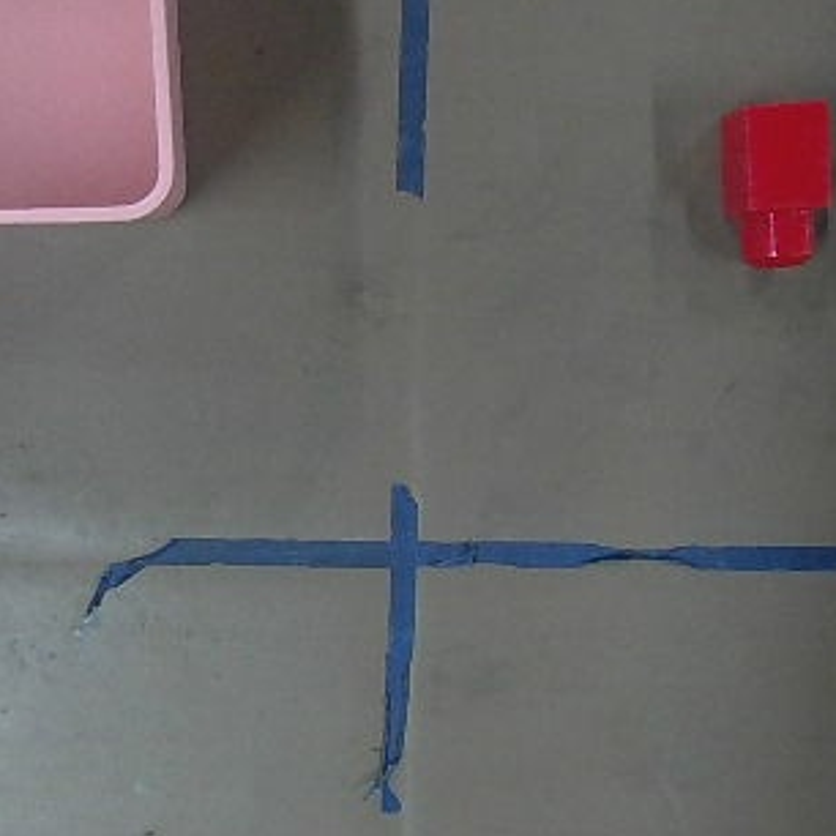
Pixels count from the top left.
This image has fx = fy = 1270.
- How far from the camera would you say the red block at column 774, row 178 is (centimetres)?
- ~44.8 centimetres
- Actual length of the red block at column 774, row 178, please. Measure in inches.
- ~2.3 inches
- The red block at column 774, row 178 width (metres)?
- ~0.038 metres
